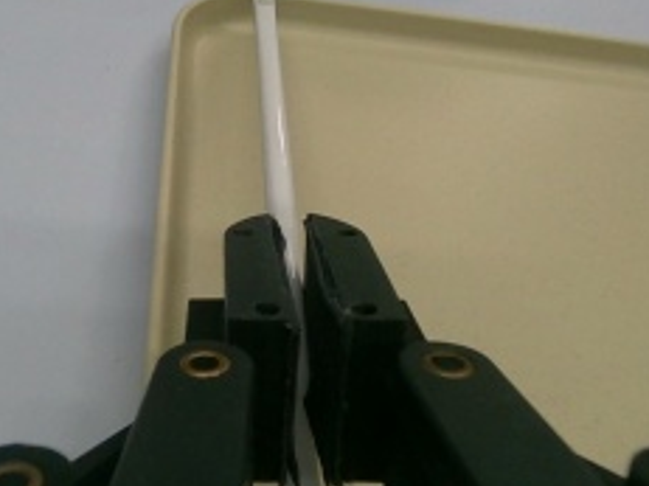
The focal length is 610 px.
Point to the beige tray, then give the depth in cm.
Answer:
(535, 245), 19.6 cm

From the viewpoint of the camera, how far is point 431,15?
254 mm

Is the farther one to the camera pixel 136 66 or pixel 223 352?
pixel 136 66

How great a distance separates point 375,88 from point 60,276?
0.450ft

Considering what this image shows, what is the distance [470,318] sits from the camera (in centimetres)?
16.9

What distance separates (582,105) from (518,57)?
33 mm

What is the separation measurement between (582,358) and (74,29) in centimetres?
19.9

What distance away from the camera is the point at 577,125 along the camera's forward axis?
0.817 feet

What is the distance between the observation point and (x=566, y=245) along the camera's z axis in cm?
19.9

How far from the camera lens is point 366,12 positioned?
0.25 metres

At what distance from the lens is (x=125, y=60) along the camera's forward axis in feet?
0.69

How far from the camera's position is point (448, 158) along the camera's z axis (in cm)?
21.4

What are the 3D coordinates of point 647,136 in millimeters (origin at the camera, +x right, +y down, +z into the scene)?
(122, -41, 255)

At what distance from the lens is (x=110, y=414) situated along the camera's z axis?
0.13 meters

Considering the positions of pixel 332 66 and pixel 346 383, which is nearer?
pixel 346 383

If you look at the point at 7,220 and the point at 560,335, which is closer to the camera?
the point at 7,220

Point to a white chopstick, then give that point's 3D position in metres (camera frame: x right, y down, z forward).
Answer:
(279, 150), at (-0.012, -0.024, 0.155)

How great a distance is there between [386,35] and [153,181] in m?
0.13

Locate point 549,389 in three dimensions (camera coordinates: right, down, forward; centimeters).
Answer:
(5.4, 3.6, 16.1)
